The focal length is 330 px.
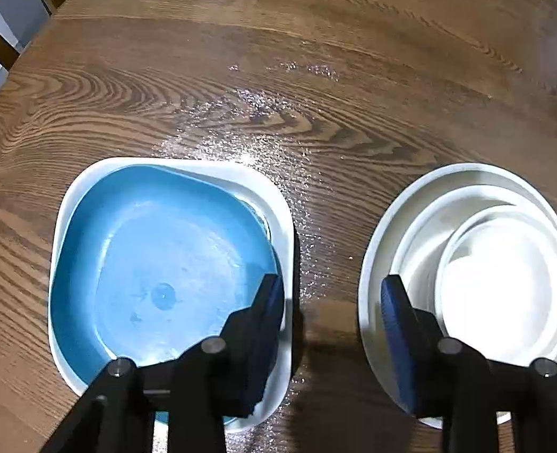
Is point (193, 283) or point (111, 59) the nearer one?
point (193, 283)

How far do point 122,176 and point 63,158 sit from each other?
84 mm

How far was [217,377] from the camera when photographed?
0.078m

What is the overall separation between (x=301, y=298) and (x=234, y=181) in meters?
0.075

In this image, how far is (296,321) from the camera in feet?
0.587

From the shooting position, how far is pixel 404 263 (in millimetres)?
133

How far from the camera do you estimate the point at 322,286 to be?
184 millimetres

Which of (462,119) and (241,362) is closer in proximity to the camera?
(241,362)

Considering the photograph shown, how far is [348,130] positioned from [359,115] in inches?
0.61

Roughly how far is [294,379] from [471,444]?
138 millimetres

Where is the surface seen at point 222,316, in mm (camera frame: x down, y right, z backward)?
(47, -30, -165)

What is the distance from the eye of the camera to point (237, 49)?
0.726 feet

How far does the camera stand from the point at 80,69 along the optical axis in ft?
0.721

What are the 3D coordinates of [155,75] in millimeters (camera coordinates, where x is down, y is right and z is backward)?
(-110, -98, -216)

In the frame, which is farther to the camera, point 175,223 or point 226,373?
point 175,223

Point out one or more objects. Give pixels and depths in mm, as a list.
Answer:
- blue dish [162, 264]: 171 mm
- wooden table [337, 41]: 225 mm

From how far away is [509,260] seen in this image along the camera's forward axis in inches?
5.39

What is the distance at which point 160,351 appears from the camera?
16.1 centimetres
